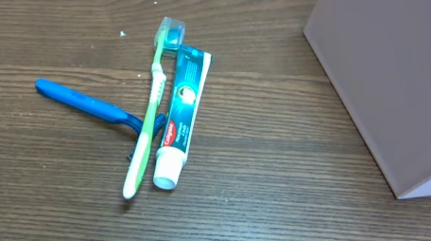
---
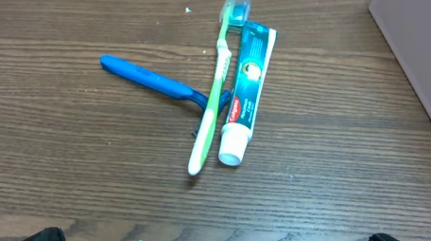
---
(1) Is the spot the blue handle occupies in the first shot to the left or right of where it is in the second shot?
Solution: Left
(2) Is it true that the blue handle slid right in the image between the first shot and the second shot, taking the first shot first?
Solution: Yes
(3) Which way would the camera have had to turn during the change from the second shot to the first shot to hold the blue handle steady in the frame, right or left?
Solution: Left
